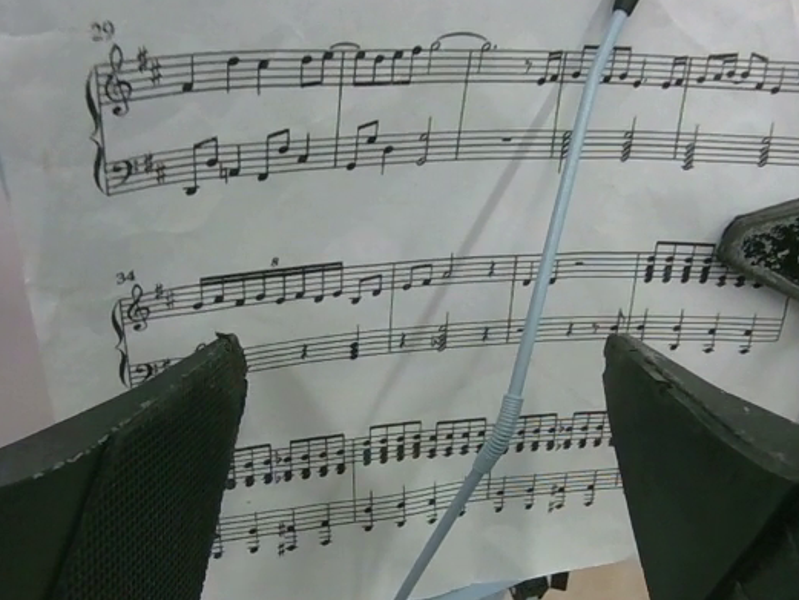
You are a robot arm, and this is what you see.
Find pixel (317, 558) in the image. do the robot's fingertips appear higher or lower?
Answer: Higher
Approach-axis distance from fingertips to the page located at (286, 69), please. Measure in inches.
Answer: About 1.4in
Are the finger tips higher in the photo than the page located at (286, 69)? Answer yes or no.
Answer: No
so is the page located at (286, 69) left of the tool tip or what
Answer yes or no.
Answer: Yes
